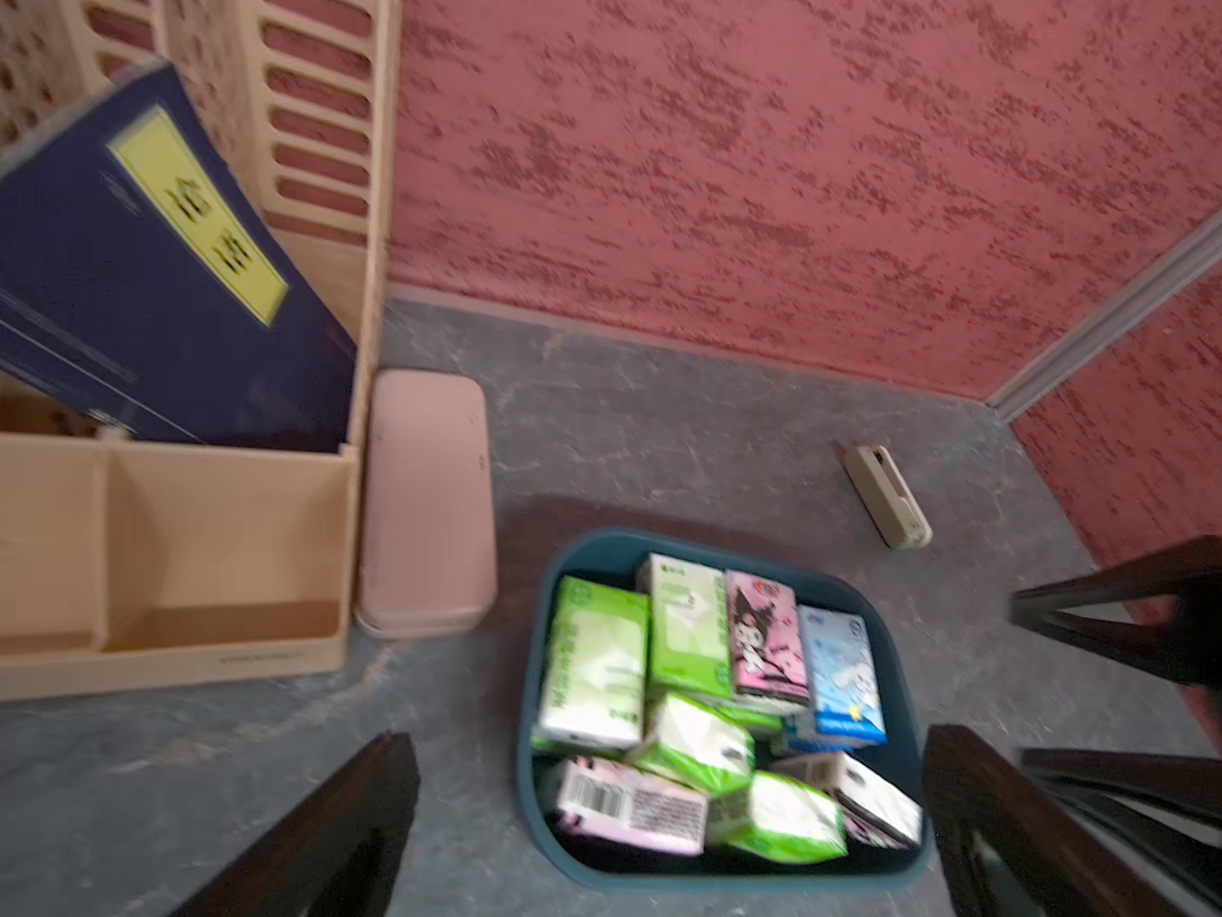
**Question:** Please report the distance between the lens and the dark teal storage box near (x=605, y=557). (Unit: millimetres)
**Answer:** approx. 324 millimetres

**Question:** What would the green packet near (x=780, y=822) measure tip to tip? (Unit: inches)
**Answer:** approx. 2.6 inches

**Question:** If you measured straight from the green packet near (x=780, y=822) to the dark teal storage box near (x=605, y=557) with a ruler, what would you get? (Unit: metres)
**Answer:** approx. 0.156 metres

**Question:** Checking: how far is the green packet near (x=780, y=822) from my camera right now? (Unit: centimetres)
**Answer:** approx. 25.5 centimetres

